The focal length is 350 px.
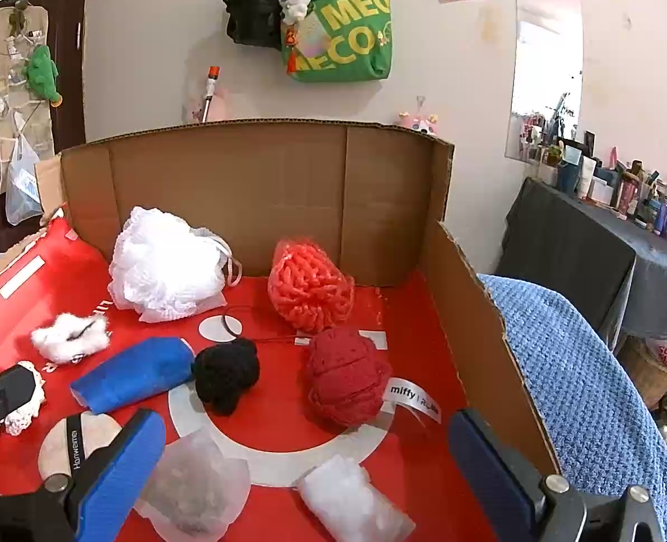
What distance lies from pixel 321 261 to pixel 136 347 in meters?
0.136

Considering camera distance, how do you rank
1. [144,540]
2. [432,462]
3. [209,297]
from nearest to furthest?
[144,540] < [432,462] < [209,297]

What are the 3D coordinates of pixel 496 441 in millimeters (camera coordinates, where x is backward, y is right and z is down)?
(-78, 46, 45)

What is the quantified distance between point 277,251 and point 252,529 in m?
0.184

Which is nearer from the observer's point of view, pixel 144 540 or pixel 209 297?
pixel 144 540

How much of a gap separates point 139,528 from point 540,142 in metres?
1.398

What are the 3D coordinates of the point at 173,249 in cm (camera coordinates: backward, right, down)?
(-22.2, -11.1, -1.7)

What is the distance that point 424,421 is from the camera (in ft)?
0.510

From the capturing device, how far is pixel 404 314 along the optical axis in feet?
0.843

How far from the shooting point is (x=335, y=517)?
11.0 centimetres

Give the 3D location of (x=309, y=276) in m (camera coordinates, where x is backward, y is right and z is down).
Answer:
(-0.224, -0.015, 0.003)

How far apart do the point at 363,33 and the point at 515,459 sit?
1.074 meters

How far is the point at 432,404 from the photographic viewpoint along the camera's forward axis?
0.522 feet

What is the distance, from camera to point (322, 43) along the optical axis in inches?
34.00

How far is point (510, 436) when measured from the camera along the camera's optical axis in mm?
106

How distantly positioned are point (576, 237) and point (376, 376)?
868 millimetres

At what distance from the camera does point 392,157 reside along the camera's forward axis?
9.90 inches

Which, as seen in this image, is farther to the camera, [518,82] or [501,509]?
[518,82]

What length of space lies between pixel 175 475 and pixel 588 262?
0.908 m

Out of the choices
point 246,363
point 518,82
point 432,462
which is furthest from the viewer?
point 518,82

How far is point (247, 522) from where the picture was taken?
0.114 meters

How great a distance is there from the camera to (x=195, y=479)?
0.117 metres

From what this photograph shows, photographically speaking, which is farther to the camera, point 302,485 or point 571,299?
point 571,299
